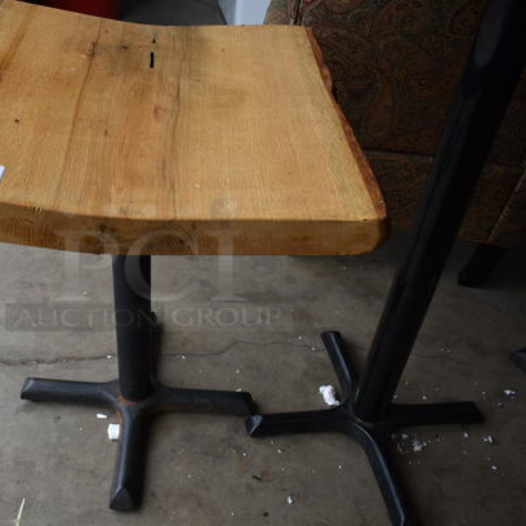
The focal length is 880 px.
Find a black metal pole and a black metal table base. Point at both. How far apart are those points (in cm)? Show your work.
Black metal pole: pixel (133, 324), depth ≈ 169.3 cm
Black metal table base: pixel (134, 420), depth ≈ 182.7 cm
Difference across the image ≈ 21.0 cm
Depth difference = 182.7 - 169.3 = 13.4 cm
Straight-line distance = √(difference across the image² + depth difference²) = √(21.0² + 13.4²) = 24.9 cm
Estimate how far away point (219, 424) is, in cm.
187.4
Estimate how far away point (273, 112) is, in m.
1.324
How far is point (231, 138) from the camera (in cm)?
127.1
